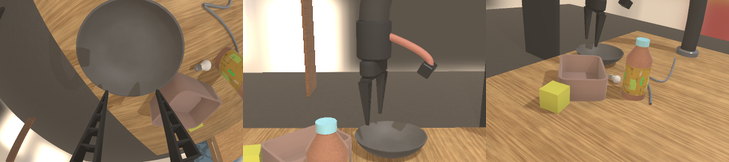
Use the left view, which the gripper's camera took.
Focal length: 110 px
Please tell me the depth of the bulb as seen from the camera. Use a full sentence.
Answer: From where the picture was taken, the bulb is about 0.172 m away.
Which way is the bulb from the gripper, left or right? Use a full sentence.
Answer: Horizontally, the bulb is offset from the gripper to the right.
